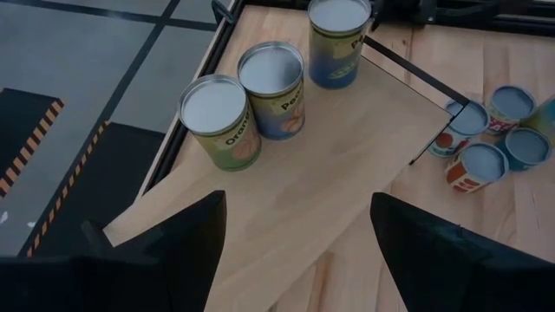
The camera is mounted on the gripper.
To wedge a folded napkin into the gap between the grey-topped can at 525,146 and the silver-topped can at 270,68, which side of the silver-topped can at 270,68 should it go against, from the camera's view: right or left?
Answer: right
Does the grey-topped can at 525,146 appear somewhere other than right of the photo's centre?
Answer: no
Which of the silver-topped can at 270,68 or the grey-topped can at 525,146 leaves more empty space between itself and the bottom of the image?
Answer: the silver-topped can
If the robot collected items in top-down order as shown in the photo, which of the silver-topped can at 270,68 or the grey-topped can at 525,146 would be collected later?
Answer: the grey-topped can
